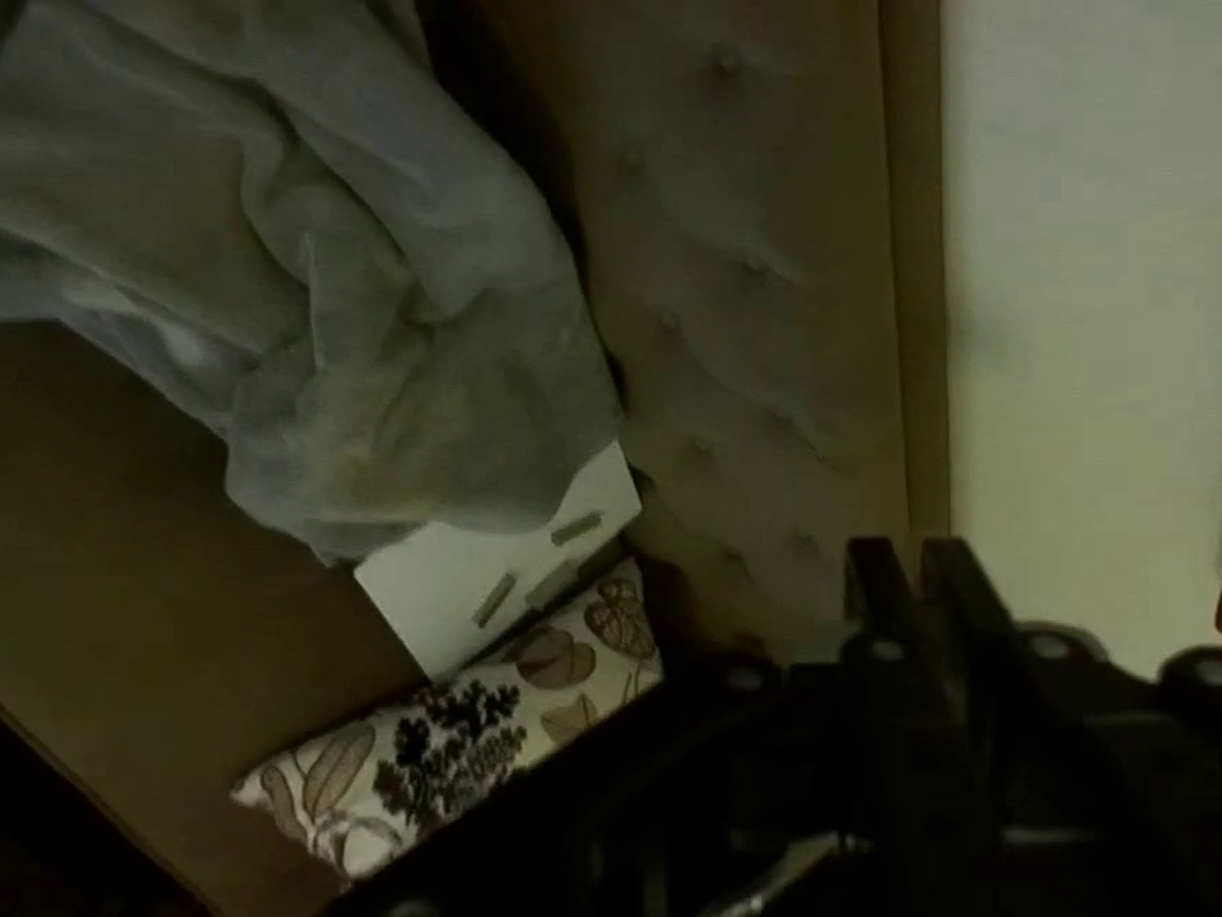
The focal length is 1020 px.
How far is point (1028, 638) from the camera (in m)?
0.131
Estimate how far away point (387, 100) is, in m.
0.727
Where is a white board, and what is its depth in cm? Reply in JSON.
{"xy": [494, 575], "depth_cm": 108.3}
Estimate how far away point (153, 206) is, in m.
0.703
